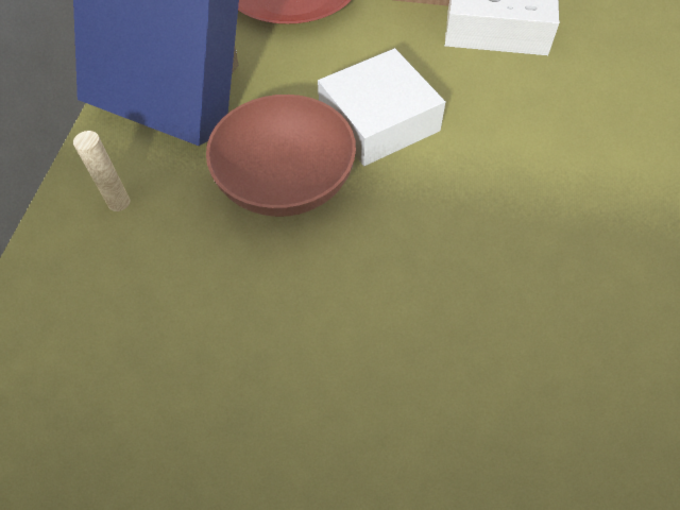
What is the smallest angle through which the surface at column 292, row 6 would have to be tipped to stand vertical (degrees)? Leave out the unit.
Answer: 90
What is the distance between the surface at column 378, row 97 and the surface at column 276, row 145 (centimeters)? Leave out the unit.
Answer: 10.9
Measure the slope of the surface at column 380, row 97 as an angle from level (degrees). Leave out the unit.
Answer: 0
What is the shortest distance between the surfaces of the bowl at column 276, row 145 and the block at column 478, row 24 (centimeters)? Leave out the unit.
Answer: 18.7
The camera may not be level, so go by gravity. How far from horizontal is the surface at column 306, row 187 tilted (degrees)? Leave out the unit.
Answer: 2
